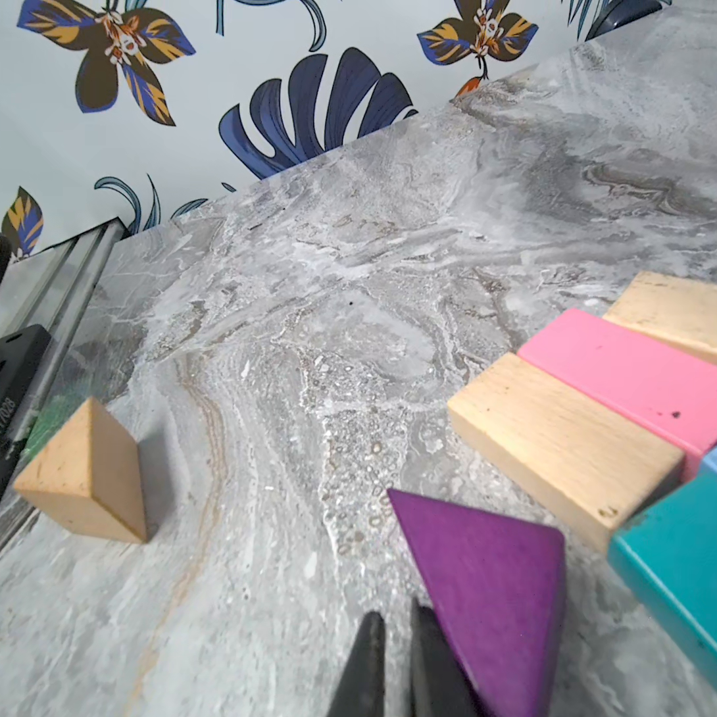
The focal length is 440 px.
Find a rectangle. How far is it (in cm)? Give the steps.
Pixel: (590, 465)
Opposite edges: (483, 371), (643, 504)
Size in the image = √((643 − 483)² + (504 − 371)²) = 208 px
Real size ≈ 5.7 cm
Depth = focal length × real size ÷ size in the image = 440 × 5.7 ÷ 208 = 12.1 cm
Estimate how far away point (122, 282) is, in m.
0.333
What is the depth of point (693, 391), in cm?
11.7
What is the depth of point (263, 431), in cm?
17.3
